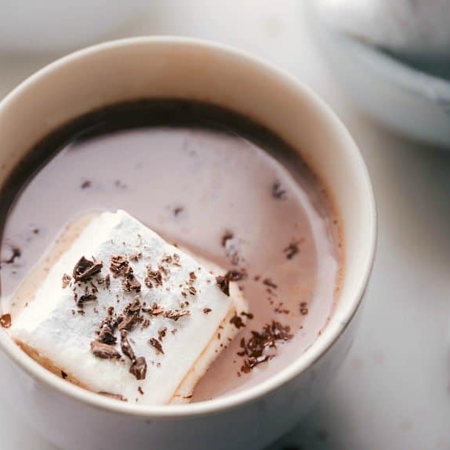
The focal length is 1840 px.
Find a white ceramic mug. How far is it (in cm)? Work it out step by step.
Location: (61, 105)
Opposite edges: (35, 76), (273, 438)
Span in the image = sqrt((273 - 35)^2 + (438 - 76)^2) = 433 px
Physical span: about 9.4 cm
Distance = focal length * physical span / span in the image = 1840 * 9.4 / 433 = 39.9 cm
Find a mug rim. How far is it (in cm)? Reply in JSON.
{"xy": [165, 410], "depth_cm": 37.1}
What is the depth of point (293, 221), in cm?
41.4
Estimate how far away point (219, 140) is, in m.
0.42
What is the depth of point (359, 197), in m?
0.40
